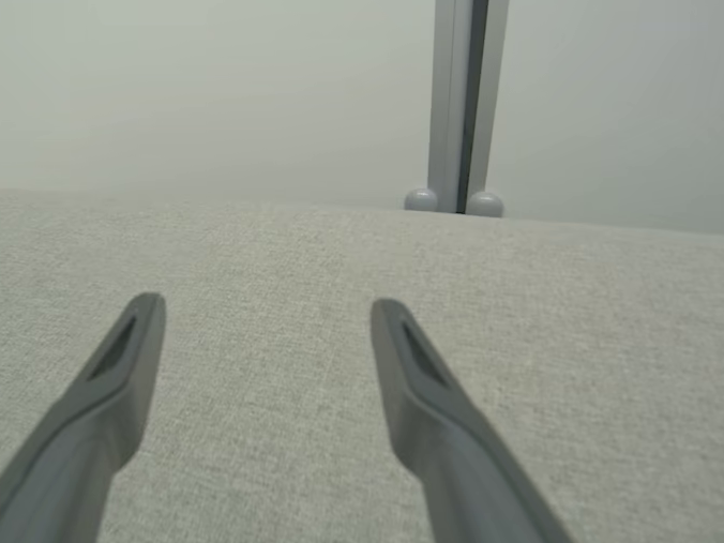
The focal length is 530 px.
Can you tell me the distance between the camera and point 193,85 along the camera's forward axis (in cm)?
64.5

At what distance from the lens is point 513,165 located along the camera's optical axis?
61.3 centimetres

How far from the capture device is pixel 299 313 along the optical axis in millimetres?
251

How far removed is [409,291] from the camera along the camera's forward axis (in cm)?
26.8

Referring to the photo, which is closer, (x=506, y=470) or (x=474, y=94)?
(x=506, y=470)

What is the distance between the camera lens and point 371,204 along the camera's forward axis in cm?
67.6

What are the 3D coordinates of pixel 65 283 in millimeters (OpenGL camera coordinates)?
(-170, -6, -279)

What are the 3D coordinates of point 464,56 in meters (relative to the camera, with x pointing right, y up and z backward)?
(0.102, 0.221, -0.564)

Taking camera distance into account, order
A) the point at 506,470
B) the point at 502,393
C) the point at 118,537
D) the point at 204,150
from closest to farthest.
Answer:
the point at 506,470, the point at 118,537, the point at 502,393, the point at 204,150

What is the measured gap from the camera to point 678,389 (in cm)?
21.4

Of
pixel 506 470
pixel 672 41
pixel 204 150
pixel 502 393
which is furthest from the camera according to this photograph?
pixel 204 150

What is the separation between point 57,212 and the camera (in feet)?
1.244

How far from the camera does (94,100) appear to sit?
0.692 metres

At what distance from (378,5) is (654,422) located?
48.4cm

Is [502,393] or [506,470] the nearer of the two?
[506,470]

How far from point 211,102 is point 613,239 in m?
0.504

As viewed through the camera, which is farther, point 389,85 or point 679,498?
point 389,85

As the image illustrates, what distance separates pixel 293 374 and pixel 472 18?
0.467 meters

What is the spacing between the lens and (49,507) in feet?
0.189

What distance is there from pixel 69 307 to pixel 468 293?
20.6 centimetres

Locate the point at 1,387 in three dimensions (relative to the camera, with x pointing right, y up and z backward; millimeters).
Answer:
(-159, -51, -208)

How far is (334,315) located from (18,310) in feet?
0.562

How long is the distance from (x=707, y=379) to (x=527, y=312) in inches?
2.75
